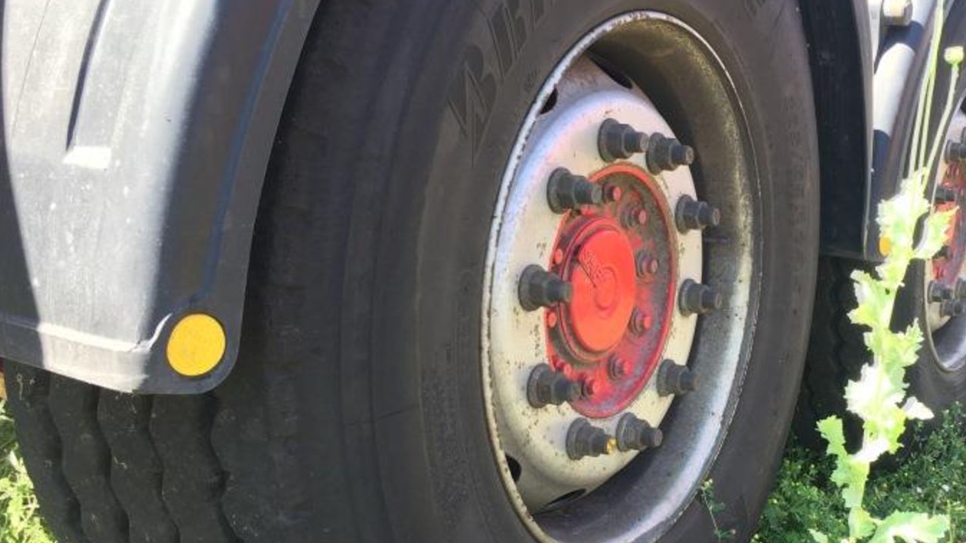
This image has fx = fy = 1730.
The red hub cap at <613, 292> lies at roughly 7.0 ft from the camera.
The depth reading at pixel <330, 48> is 5.7 ft.
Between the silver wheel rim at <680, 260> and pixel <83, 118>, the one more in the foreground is pixel <83, 118>.
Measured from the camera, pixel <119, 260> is 5.4 ft away.
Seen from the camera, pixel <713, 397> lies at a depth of 7.6 ft.
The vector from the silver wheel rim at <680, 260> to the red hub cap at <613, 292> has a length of 0.5 ft.
